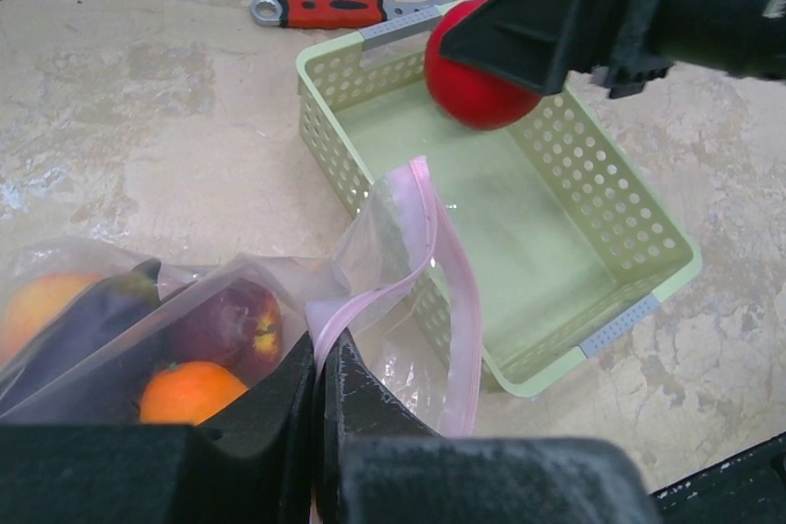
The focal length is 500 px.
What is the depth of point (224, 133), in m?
0.424
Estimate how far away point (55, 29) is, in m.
0.427
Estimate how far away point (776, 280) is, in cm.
49.4
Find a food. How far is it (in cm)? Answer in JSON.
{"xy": [477, 98], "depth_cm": 28.1}
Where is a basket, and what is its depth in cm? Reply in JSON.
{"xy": [578, 247], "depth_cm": 45.7}
